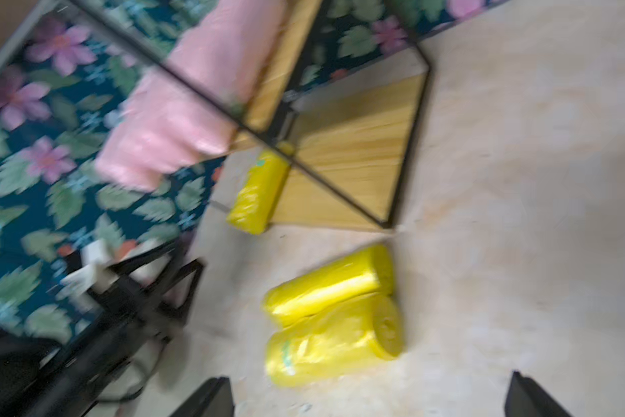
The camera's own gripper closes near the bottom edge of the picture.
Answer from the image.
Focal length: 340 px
Measured sideways from the fingers, the position of the shelved yellow roll near (254, 205) is 15.4 centimeters left.
The depth at the shelved yellow roll near (254, 205) is 48.5 centimeters.
